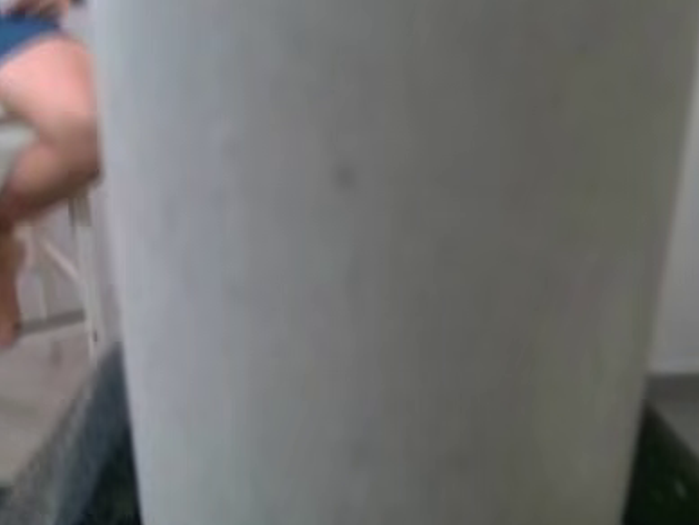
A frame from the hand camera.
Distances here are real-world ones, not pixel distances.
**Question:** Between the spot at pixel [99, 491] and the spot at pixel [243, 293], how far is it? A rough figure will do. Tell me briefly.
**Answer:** Around 0.02 m, point to point.

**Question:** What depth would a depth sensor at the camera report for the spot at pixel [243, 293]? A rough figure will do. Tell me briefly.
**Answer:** 0.05 m.

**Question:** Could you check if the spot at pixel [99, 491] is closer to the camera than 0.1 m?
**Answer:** Yes

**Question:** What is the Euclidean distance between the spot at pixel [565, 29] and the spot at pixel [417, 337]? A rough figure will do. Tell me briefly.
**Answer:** 0.02 m

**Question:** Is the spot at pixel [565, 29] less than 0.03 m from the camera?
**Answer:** No

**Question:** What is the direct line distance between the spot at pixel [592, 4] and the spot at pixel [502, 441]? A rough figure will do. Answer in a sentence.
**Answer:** It comes to 0.03 m.

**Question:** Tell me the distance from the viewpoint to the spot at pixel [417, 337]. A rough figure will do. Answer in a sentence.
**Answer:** Its depth is about 0.05 m.

